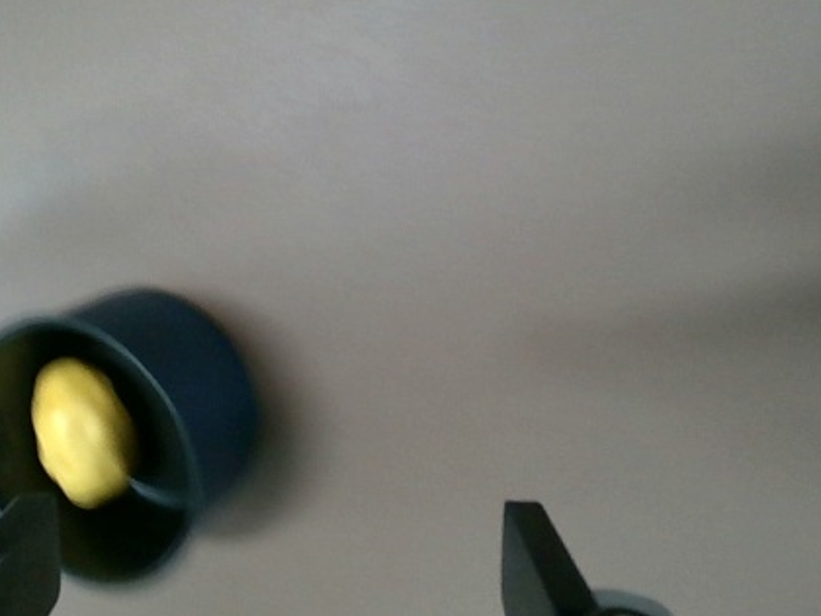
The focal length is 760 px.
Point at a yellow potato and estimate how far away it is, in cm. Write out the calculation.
Location: (86, 435)
Opposite edges: (47, 364), (114, 497)
Span in pixels = √((114 - 47)² + (497 - 364)²) = 149 px
True span ≈ 9.5 cm
Distance = focal length × true span / span in pixels = 760 × 9.5 / 149 = 48.5 cm
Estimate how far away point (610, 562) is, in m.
0.416
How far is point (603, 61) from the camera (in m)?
0.364
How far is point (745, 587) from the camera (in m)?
0.390
